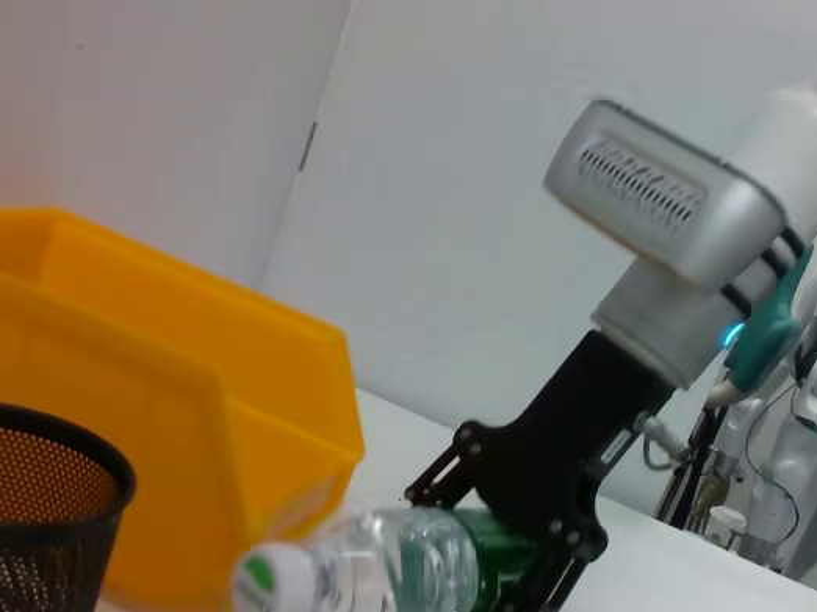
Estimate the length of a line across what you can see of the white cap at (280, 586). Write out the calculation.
Real size ≈ 3.1 cm
Edge pixels: (232, 586), (316, 586)
Apparent size = 316 - 232 = 84 px
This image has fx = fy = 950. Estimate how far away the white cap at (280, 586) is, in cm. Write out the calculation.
Depth = focal length · real size / apparent size = 950 · 3.1 / 84 = 35.1 cm
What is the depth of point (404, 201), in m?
0.82
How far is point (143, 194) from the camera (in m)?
0.62
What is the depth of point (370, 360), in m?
0.85
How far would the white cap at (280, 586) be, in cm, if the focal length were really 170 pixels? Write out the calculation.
Depth = focal length · real size / apparent size = 170 · 3.1 / 84 = 6.3 cm
